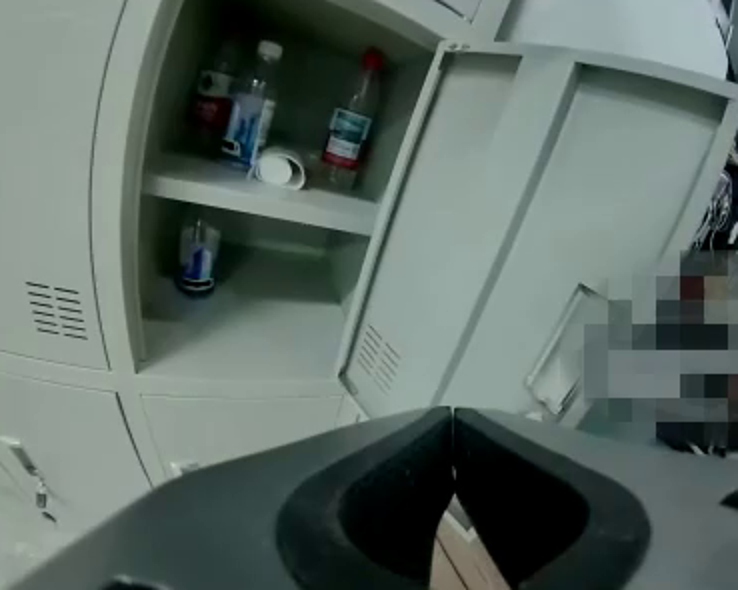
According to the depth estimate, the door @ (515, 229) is 20.3 centimetres from the camera.
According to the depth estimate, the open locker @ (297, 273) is 62.6 centimetres from the camera.
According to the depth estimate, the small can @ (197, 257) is 43.8 centimetres from the camera.
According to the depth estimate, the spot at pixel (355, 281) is 53.0 centimetres from the camera.
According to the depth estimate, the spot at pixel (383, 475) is 6.8 centimetres from the camera.
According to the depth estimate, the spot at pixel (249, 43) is 40.1 centimetres from the camera.
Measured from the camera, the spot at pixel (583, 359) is 17.5 centimetres away.
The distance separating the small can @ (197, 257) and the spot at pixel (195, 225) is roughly 4.6 centimetres.
